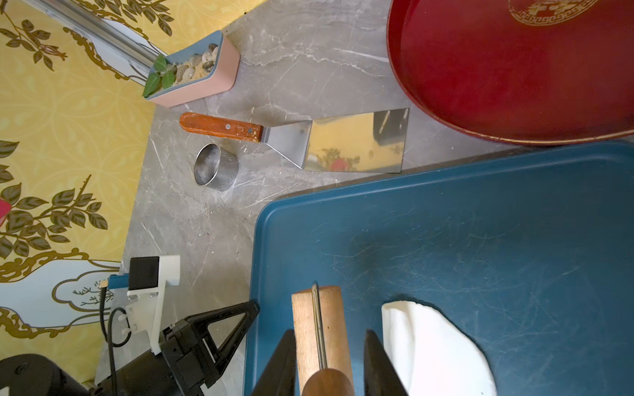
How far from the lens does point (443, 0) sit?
0.282 meters

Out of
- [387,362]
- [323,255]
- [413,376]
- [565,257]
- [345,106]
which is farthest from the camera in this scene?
[345,106]

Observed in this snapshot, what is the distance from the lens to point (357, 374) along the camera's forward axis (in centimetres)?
23.6

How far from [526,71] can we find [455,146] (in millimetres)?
83

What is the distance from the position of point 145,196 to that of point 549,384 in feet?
2.292

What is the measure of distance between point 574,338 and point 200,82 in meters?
0.579

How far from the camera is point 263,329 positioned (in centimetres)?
31.0

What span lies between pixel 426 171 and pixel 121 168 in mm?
701

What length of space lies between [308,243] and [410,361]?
152 mm

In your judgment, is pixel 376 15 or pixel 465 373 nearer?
pixel 465 373

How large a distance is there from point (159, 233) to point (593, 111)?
2.070 ft

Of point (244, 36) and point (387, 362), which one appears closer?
point (387, 362)

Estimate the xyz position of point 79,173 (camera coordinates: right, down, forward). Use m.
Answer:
(-0.519, -0.050, 0.560)

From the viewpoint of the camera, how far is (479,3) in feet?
0.849

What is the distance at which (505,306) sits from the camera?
0.190m

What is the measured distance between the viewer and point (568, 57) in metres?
0.206

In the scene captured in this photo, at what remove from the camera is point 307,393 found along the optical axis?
64 millimetres

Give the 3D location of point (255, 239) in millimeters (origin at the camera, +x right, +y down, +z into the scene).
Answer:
(-83, 53, 341)

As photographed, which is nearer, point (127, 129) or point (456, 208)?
point (456, 208)

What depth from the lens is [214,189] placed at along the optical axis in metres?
0.438

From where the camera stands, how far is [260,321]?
315mm

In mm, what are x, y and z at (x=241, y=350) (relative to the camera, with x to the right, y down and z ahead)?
(-98, 187, 324)

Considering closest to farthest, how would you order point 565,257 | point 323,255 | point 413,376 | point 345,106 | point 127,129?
point 565,257 < point 413,376 < point 323,255 < point 345,106 < point 127,129
